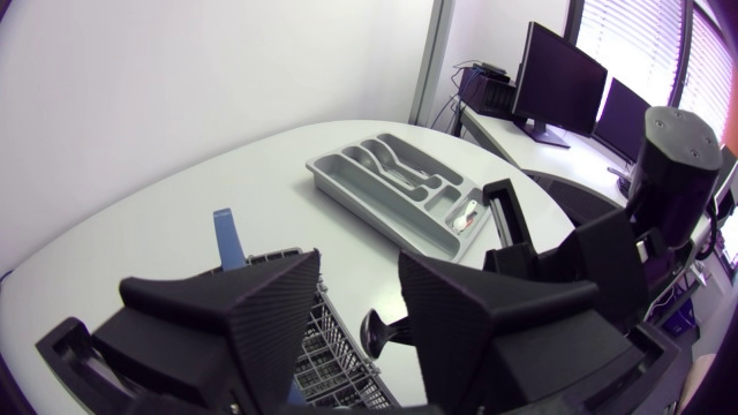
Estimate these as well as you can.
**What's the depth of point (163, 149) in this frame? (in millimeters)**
about 508 mm

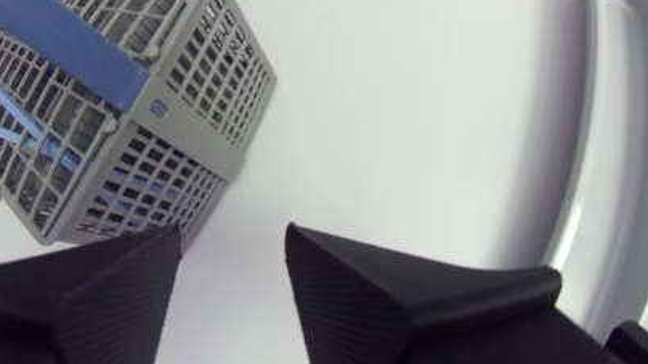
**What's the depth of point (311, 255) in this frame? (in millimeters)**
about 108 mm

